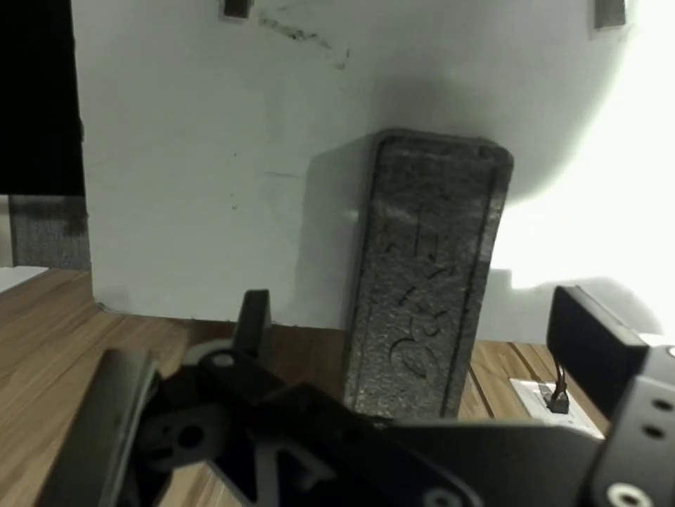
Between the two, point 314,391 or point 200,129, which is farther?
point 200,129

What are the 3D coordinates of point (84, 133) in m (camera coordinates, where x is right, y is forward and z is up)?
(-0.117, 0.234, 0.055)

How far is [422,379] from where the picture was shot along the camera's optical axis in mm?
229

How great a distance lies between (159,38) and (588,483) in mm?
224

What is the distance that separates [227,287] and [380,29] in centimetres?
13.2

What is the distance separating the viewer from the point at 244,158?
23.0 centimetres

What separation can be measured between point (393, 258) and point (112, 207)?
0.439 ft

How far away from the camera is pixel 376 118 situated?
0.221m

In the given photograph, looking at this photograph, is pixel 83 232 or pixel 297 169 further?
pixel 83 232

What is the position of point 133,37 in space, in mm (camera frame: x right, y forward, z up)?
(-89, 223, 94)

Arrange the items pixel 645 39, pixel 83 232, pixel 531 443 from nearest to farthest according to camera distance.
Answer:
pixel 531 443 < pixel 645 39 < pixel 83 232

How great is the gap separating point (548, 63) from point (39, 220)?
1.371m

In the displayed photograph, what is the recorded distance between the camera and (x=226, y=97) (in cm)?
22.5

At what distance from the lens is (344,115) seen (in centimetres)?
22.2

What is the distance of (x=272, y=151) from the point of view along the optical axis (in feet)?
0.748

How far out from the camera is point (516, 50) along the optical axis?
0.212m

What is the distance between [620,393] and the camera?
0.421ft

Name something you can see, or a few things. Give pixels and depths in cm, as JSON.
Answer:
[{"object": "duster", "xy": [429, 274], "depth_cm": 22.0}]
